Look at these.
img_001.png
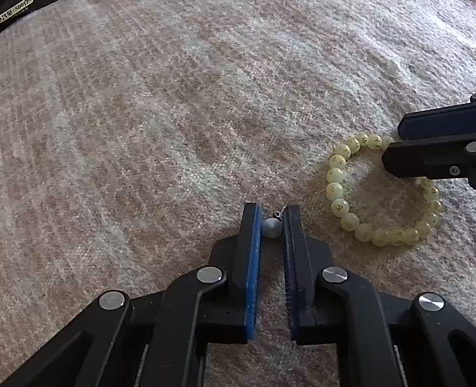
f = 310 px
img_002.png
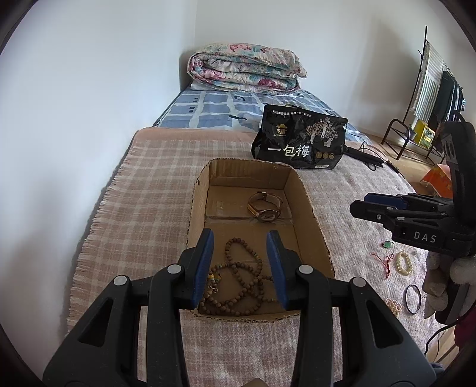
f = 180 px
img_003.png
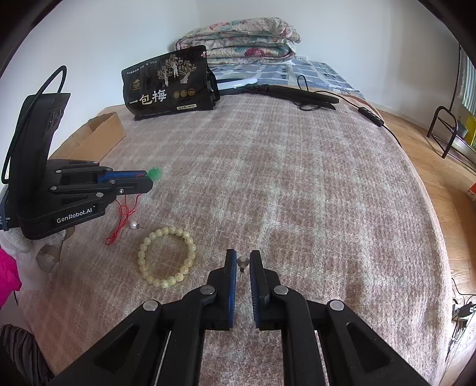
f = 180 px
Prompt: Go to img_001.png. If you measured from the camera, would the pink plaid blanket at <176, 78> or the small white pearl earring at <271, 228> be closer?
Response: Pretty sure it's the small white pearl earring.

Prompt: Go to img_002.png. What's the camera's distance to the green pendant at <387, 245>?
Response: I'd estimate 11.2 inches.

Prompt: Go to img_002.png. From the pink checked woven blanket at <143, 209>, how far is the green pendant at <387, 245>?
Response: Around 19.8 inches.

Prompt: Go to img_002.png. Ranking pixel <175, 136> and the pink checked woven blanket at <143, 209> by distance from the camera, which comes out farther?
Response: Pixel <175, 136> is the more distant one.

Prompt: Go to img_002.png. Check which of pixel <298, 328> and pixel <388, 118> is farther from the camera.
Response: That's pixel <388, 118>.

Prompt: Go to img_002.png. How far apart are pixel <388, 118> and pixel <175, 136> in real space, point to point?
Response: Best guess: 96.9 inches.

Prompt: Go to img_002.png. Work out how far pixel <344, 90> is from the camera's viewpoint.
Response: The depth is 56.9 inches.

